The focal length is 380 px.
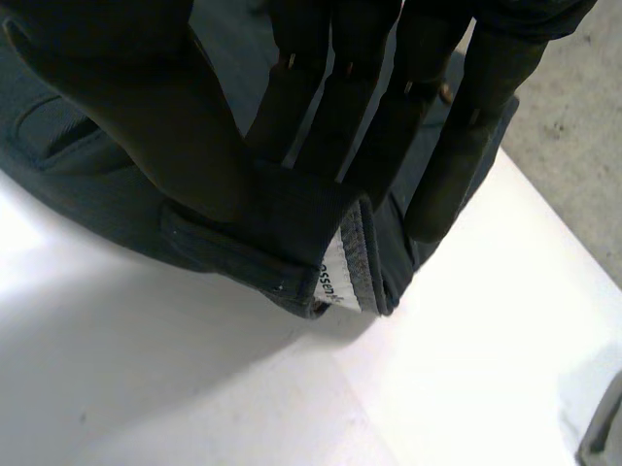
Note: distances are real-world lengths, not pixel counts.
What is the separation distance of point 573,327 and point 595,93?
1.117 ft

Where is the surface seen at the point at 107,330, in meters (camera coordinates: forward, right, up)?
(0.165, -0.087, -0.044)

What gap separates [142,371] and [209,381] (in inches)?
1.18

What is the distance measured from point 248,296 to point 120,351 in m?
0.065

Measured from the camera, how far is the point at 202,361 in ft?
0.585

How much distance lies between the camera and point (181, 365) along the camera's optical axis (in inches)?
6.82

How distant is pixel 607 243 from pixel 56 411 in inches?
26.74

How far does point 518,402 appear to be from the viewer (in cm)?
28.0

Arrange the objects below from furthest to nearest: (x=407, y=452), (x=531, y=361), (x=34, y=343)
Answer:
(x=531, y=361) → (x=407, y=452) → (x=34, y=343)

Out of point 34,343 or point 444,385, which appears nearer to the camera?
point 34,343

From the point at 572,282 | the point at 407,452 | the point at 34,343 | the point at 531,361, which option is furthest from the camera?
the point at 572,282

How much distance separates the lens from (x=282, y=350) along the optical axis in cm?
19.9

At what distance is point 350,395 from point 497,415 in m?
0.127

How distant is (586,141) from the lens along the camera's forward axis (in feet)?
1.762

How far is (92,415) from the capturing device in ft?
0.494

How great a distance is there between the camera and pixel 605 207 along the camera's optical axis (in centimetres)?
54.4

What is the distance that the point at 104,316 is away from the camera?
0.546 ft

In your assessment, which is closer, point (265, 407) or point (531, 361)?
point (265, 407)

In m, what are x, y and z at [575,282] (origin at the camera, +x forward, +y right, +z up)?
(0.453, 0.320, -0.062)

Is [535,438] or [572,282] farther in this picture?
[572,282]

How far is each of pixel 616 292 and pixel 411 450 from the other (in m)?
0.452

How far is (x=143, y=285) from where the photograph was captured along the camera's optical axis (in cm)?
17.9

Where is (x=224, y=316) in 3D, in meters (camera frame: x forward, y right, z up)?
(0.192, -0.042, -0.043)
